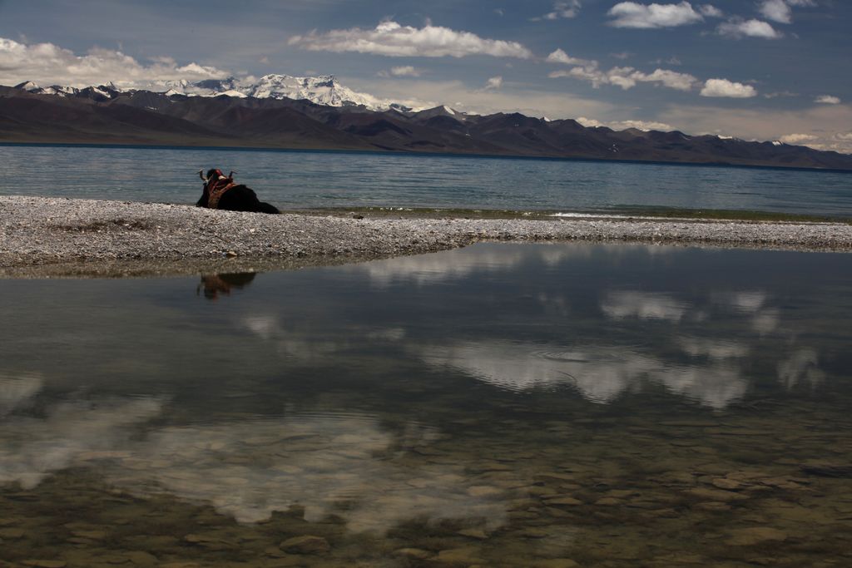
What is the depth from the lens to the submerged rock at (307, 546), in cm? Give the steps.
Edge pixels: (279, 544), (329, 544)
Real span across the line of sight ≈ 36.4 cm
Span in the image = 329 - 279 = 50 px
Focal length ≈ 850 px
Depth = focal length * real span / span in the image = 850 * 36.4 / 50 = 618.8 cm
